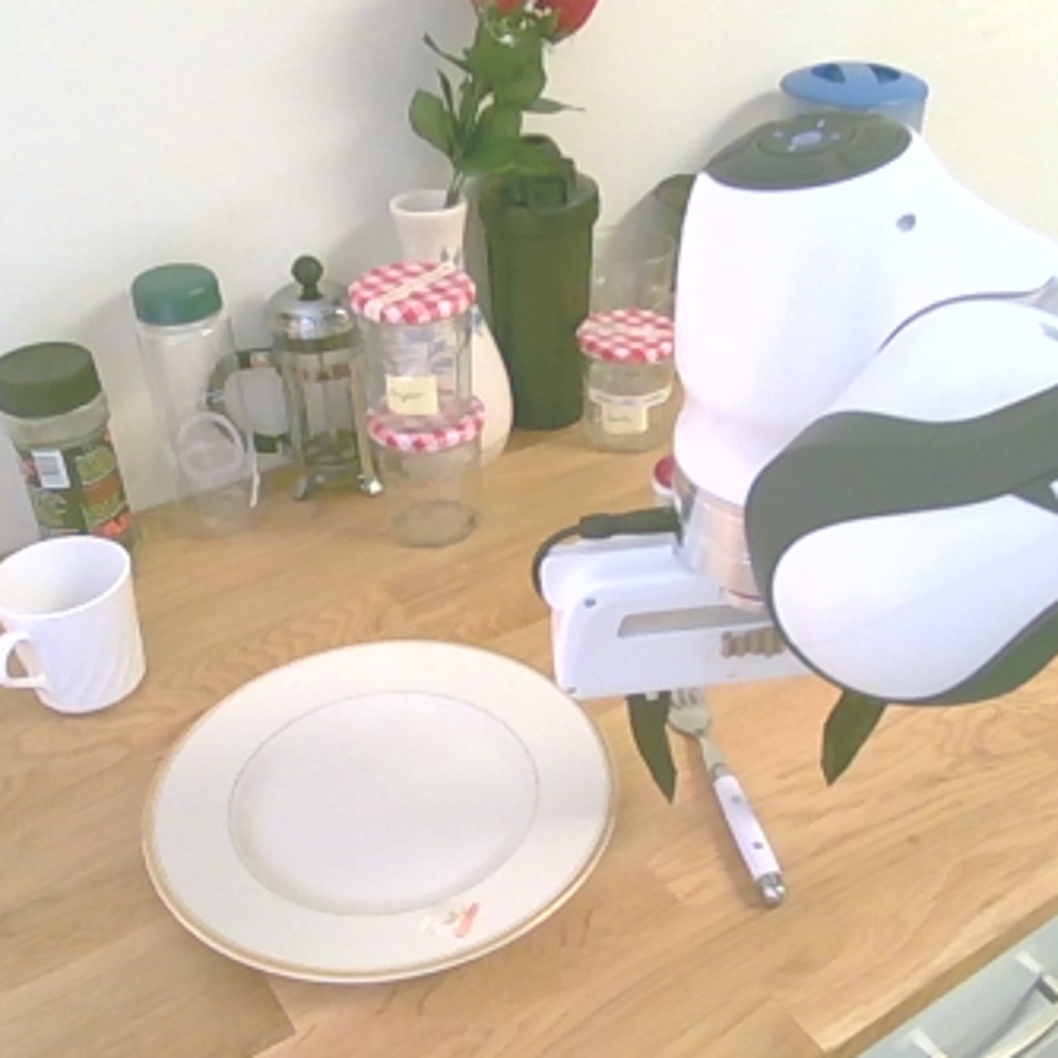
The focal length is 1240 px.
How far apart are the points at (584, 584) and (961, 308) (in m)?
0.20
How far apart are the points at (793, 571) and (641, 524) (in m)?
0.16
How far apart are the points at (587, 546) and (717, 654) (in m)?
0.08
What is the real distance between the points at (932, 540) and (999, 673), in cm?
4.8
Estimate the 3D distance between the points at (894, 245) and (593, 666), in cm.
23.4
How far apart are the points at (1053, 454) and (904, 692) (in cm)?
9.1
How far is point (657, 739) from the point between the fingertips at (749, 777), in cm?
7.3
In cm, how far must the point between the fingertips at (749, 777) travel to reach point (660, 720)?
8.2
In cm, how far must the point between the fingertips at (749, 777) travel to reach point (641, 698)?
10.2
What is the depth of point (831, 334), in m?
0.42
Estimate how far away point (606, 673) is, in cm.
56.6
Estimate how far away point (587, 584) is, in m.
0.53
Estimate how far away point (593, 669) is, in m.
0.56
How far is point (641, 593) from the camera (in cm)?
53.3
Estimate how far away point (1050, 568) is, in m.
0.33
